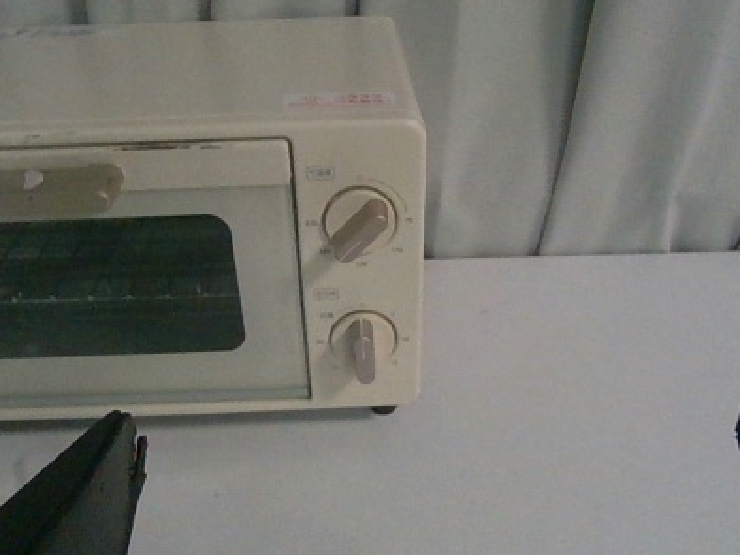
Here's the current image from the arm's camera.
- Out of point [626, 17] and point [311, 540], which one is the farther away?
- Point [626, 17].
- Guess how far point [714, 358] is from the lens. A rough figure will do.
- 524 mm.
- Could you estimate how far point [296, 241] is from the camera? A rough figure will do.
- 380 mm.
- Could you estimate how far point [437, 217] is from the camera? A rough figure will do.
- 605 mm.
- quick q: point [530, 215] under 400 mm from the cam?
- Nope.
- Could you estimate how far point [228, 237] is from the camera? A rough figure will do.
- 376 mm.
